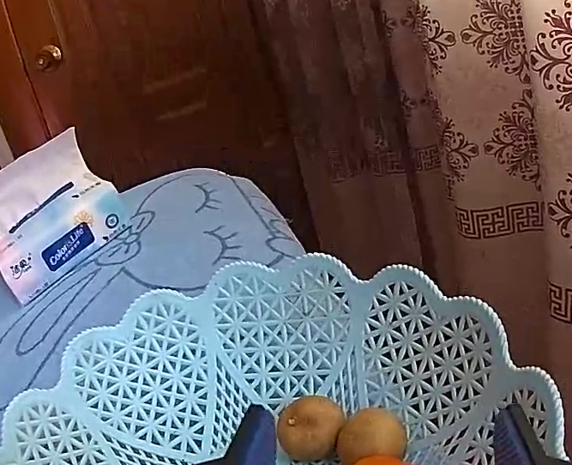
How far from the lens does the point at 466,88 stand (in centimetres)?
65.5

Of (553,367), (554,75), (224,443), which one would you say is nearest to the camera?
(224,443)

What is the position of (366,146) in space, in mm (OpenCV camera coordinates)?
(156, -172, 1029)

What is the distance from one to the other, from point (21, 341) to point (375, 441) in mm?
293

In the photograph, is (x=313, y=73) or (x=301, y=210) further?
(x=301, y=210)

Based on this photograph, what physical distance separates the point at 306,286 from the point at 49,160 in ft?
1.052

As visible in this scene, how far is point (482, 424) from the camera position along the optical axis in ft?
0.536

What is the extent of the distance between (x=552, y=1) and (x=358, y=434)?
404mm

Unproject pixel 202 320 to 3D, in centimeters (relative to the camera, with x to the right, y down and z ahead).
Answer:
(-3.9, 4.0, 24.2)

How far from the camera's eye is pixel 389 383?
0.675ft

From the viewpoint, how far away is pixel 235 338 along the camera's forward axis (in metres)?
0.241

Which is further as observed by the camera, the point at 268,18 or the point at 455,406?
the point at 268,18

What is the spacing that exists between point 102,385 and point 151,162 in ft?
4.100

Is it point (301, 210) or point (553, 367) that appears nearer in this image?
point (553, 367)

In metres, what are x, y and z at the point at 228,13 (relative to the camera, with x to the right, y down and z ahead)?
(-0.166, -0.570, 1.292)

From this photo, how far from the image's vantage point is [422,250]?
3.569 ft

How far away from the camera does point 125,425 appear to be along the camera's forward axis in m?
0.222

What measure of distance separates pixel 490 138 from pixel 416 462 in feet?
1.924

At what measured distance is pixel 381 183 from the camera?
1.035m

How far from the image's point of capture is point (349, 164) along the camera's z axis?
105.7 cm

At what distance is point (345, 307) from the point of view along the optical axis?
0.225 m

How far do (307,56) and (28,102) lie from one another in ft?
2.679

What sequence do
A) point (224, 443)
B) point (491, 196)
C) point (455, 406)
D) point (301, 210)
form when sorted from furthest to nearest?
point (301, 210), point (491, 196), point (224, 443), point (455, 406)
